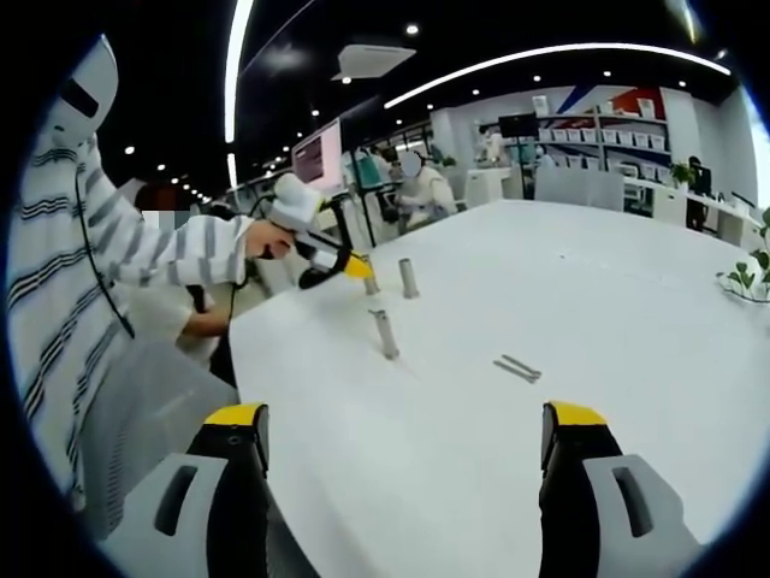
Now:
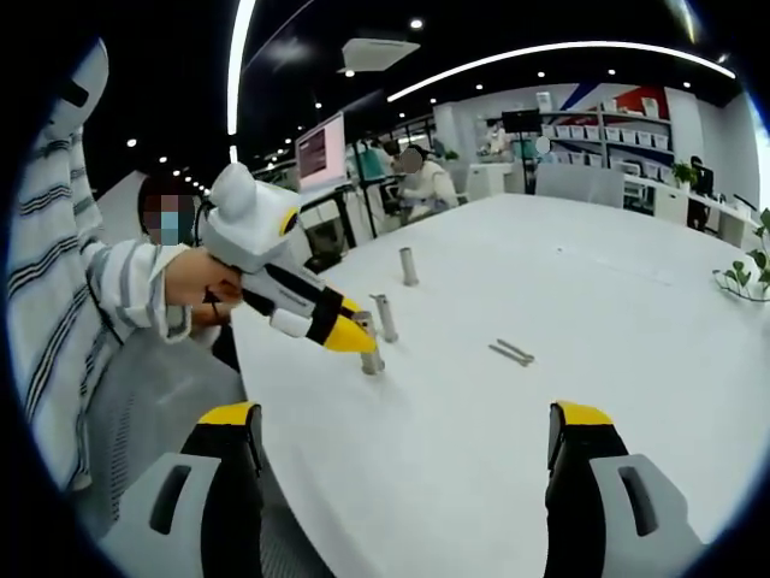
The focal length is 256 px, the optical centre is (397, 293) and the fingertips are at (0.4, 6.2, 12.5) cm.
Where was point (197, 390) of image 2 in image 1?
[194, 404]
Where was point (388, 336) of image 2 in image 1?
[388, 352]
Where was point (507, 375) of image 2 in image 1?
[513, 392]
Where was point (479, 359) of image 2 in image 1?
[483, 375]
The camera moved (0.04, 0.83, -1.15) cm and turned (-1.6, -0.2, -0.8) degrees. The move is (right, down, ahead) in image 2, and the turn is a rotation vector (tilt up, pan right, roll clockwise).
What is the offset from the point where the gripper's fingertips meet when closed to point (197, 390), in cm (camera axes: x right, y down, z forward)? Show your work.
In image 1: (194, 404)
Lens distortion: too large to triangulate
Depth by eye ≈ 21.5 cm
Right of the camera ≈ -23.5 cm
Down from the camera ≈ 11.4 cm
From the fingertips = (right, down, depth) − fingertips = (-23.5, 11.4, 21.5) − (0.4, 6.2, 12.5) = (-23.9, 5.2, 9.0) cm
Between the fingers? no
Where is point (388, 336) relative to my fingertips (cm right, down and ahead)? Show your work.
In image 1: (388, 352)
Lens distortion: small
With the camera's turn undone = (388, 352) rotated by (1.6, 0.2, 0.8) degrees = (388, 344)
Shift in y = 344 − 336 = 8 px, too small to triangulate
Depth by eye ≈ 31.6 cm
Right of the camera = (x − centre x) × depth ÷ focal length = (388 − 397) × 31.6 ÷ 256 = -1.1 cm
Down from the camera = (y − centre y) × depth ÷ focal length = (336 − 293) × 31.6 ÷ 256 = 5.3 cm
From the fingertips = (right, down, depth) − fingertips = (-1.1, 5.3, 31.6) − (0.4, 6.2, 12.5) = (-1.5, -0.9, 19.1) cm
Between the fingers? no
